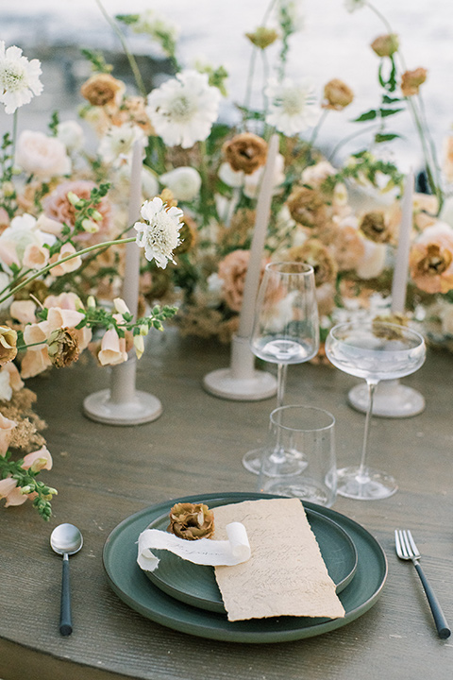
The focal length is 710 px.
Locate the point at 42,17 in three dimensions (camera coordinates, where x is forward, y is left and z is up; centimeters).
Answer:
(304, 79, 139)

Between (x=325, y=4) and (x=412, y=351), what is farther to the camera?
(x=325, y=4)

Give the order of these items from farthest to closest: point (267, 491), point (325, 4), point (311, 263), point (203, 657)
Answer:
point (325, 4), point (311, 263), point (267, 491), point (203, 657)

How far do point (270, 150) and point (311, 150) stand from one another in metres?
0.35

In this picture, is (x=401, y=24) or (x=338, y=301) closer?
(x=338, y=301)

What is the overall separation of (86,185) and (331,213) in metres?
0.50

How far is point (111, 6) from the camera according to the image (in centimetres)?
312

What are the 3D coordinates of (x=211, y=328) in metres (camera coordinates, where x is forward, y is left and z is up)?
(1.39, 0.03, 0.02)

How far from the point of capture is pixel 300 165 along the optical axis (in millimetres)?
1428

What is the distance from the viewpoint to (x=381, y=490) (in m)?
0.92

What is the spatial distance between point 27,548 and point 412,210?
89 cm

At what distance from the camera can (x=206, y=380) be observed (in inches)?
48.9

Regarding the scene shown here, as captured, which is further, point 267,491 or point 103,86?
point 103,86

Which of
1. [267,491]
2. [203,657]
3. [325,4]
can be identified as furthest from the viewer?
[325,4]

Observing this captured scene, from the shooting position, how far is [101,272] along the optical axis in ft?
4.13

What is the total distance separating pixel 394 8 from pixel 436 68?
1.00 feet

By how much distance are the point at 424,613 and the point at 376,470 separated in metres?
0.30

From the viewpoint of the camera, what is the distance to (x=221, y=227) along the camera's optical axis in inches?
54.3

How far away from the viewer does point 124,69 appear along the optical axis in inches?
115

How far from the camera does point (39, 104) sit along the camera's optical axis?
121 inches

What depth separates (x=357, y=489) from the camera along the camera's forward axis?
922 mm

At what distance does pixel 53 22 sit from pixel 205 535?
2.87m

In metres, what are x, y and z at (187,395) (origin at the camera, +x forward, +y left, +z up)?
(1.20, 0.07, -0.09)
